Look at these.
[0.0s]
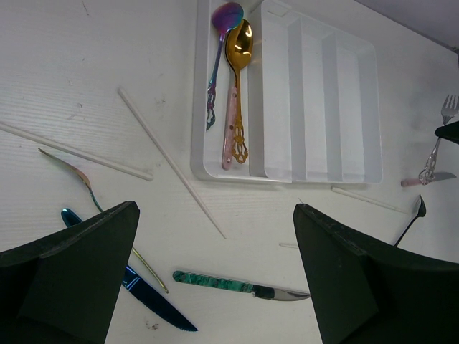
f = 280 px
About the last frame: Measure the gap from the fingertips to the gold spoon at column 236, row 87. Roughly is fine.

28cm

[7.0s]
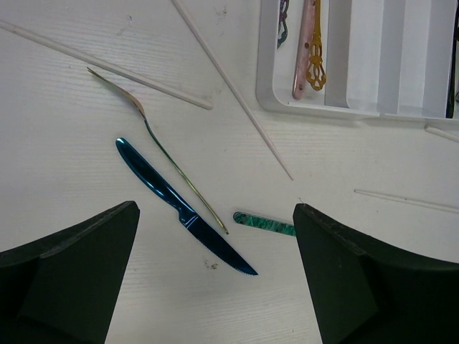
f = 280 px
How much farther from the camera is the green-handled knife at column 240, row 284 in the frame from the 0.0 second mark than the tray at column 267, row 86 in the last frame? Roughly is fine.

9cm

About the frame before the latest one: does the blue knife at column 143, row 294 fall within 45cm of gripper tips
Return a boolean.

true

